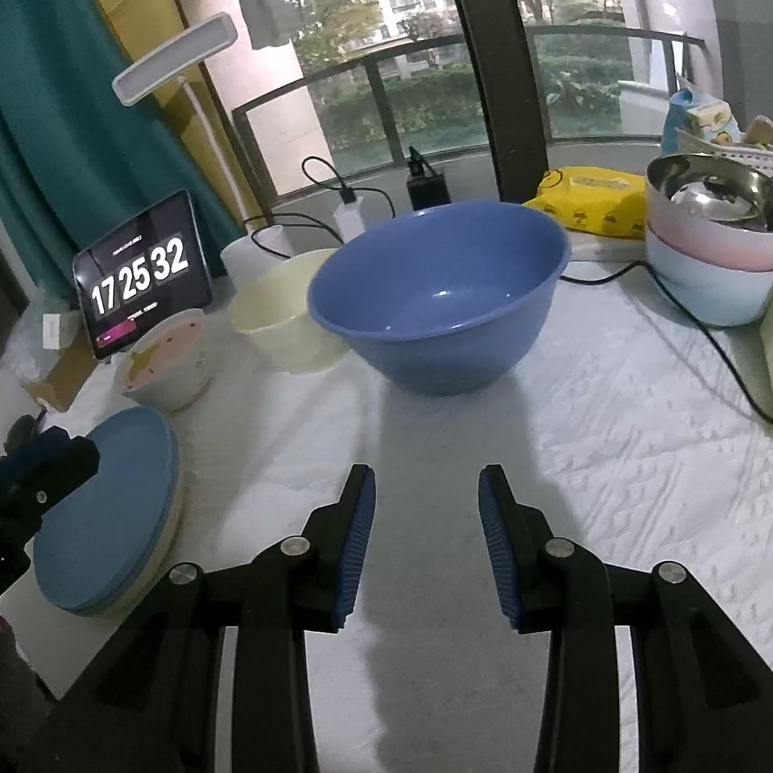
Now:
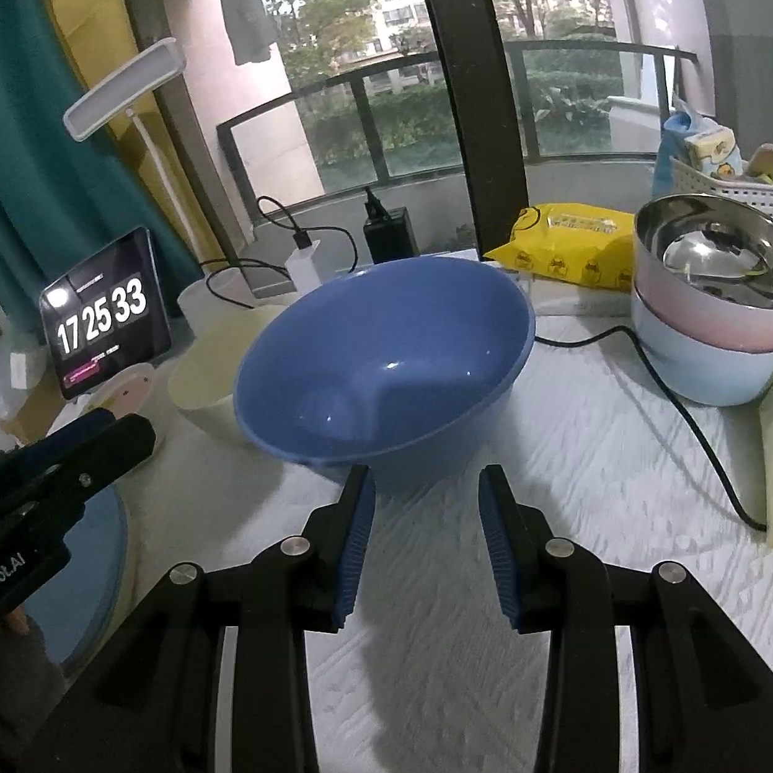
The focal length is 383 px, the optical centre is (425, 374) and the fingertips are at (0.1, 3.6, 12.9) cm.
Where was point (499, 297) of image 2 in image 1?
[536, 231]
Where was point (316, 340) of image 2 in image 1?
[373, 270]
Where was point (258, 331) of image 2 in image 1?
[318, 264]
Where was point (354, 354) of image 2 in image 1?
[406, 287]
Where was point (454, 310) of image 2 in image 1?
[496, 245]
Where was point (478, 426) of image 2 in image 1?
[522, 333]
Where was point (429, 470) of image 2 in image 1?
[477, 371]
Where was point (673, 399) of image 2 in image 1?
[688, 317]
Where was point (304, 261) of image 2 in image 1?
[351, 213]
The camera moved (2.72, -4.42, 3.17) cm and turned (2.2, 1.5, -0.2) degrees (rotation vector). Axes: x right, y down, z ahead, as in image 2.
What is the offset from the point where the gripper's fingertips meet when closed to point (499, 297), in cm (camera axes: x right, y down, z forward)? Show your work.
In image 1: (536, 231)
Lens distortion: too large to triangulate
Estimated depth ~ 21.0 cm
Right of the camera = (x - centre x) * depth / focal length = (499 - 425) * 21.0 / 383 = 4.1 cm
Down from the camera = (y - centre y) * depth / focal length = (297 - 374) * 21.0 / 383 = -4.2 cm
From the fingertips = (right, down, depth) - fingertips = (4.1, -4.2, 21.0) - (0.1, 3.6, 12.9) = (4.0, -7.8, 8.1) cm
Would the fingertips close on that exact spot? no
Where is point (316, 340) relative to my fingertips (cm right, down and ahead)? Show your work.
In image 1: (373, 270)
Lens distortion: small
Without the rotation = (373, 270) rotated by (-2.2, -1.5, 0.2) degrees = (364, 285)
Parallax in y = 285 - 340 = -55 px
Pixels from centre = 285 - 374 = -89 px
Depth = (focal length * move down - pixels from centre * move ahead) / parallax = (383 * (-4.42) - (-89) * 3.17) / (-55) = (-1692.86 - (-282.13)) / (-55) = -1410.73 / (-55) = 25.6 cm
Right of the camera ~ -7.6 cm
Down from the camera ~ -2.3 cm
From the fingertips = (right, down, depth) - fingertips = (-7.6, -2.3, 25.6) - (0.1, 3.6, 12.9) = (-7.7, -5.9, 12.7) cm
Would the fingertips close on that exact spot? no
